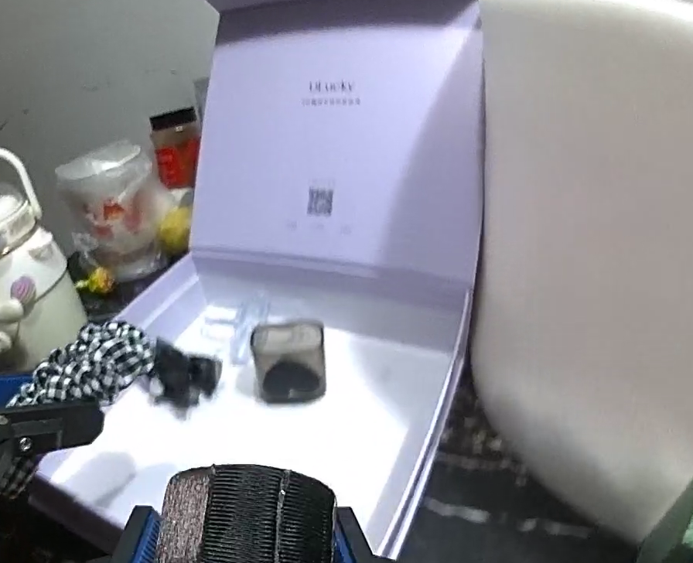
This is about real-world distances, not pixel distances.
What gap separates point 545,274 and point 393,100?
0.163 meters

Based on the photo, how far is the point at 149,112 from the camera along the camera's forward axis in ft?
1.894

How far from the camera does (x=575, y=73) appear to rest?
0.548 ft

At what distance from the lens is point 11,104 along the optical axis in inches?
23.27

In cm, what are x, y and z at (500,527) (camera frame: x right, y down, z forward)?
(8.7, 12.2, 21.9)

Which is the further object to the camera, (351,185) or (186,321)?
(186,321)

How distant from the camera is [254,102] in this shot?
13.96 inches

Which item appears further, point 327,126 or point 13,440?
point 327,126

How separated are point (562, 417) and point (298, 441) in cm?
15.4

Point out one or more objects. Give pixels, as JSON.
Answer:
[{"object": "black ribbed elastic band", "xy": [250, 534]}]

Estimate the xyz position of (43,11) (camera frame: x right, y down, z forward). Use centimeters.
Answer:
(-38.8, -42.2, 50.7)

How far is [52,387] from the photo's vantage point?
15.0cm

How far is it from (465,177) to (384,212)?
6.0 centimetres

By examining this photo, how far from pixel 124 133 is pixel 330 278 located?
0.443 metres

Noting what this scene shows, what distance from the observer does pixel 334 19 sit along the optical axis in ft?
1.097

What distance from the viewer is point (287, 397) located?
0.956 feet

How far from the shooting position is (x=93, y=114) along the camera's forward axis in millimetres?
588

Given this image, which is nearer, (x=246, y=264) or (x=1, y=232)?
(x=1, y=232)
